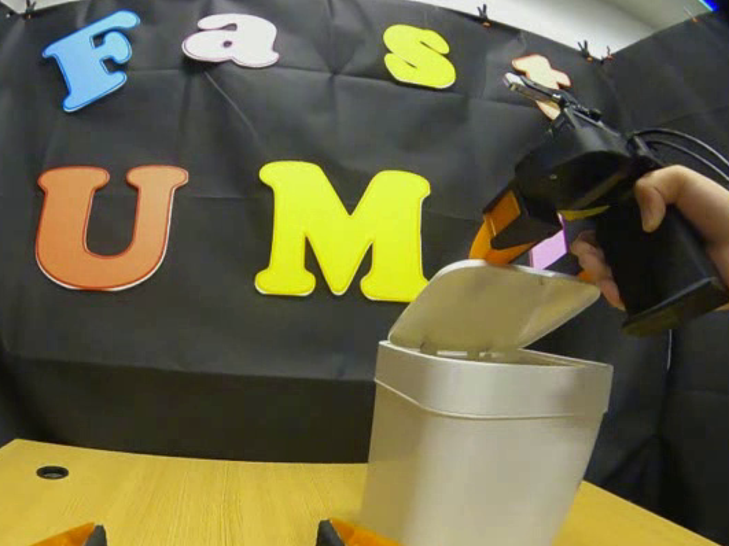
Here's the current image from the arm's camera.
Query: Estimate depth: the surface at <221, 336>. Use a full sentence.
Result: Along the camera's viewing axis, the surface at <221, 336> is 71.3cm out.
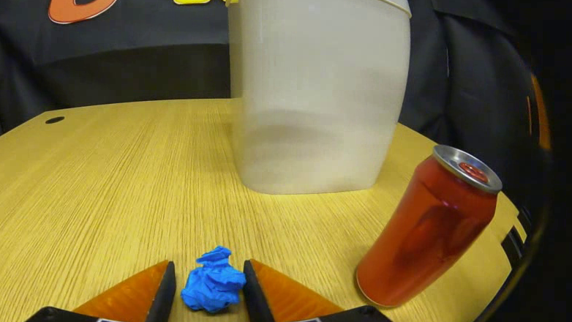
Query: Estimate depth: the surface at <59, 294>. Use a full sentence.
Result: Along the camera's viewing axis, the surface at <59, 294> is 7.4cm out.
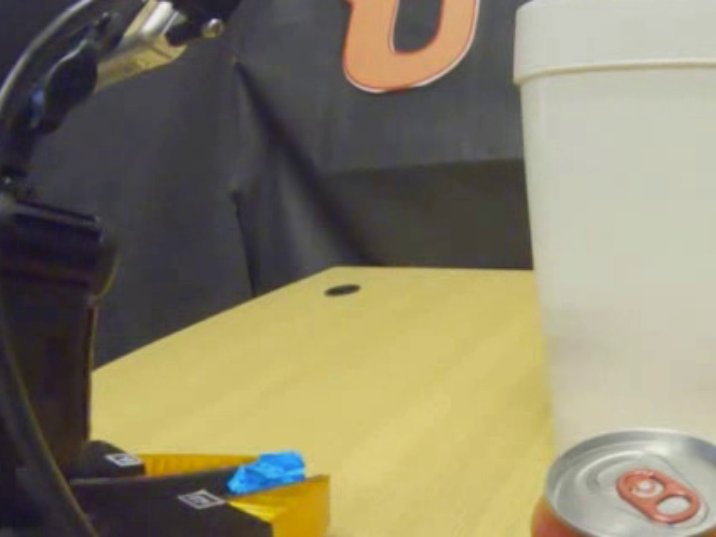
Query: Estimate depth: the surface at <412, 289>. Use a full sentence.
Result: Along the camera's viewing axis, the surface at <412, 289> is 78.2cm out.
